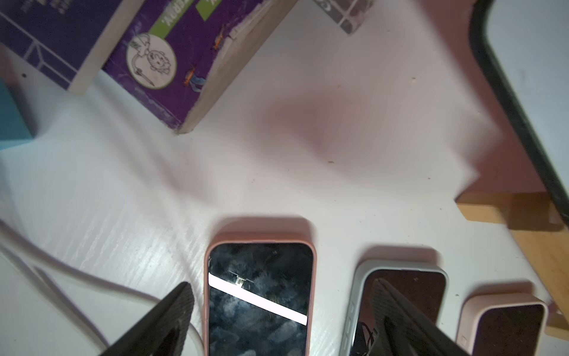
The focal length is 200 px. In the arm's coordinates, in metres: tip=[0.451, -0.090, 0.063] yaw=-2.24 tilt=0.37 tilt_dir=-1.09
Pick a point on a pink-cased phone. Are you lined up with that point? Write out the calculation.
Pink-cased phone: at (236, 238)
Going straight down, the gripper lands at: (273, 248)
Offset right in the image ≈ -0.025 m
Offset up in the image ≈ 0.007 m
Image right, in the arm's axes = (cos(yaw), sin(yaw)) = (cos(-2.24), sin(-2.24)) = (-0.620, -0.784)
Image up, in the arm's axes = (-sin(yaw), cos(yaw)) = (0.784, -0.620)
Move = offset right × image right + offset up × image up = -0.025 × (-0.620, -0.784) + 0.007 × (0.784, -0.620) = (0.021, 0.015) m
Goal = tip + move = (0.451, -0.090) + (0.021, 0.015) = (0.472, -0.075) m
Distance to move = √(0.021² + 0.015²) = 0.026 m
Lined up (within 0.02 m)? 0.026 ≥ 0.02, so no
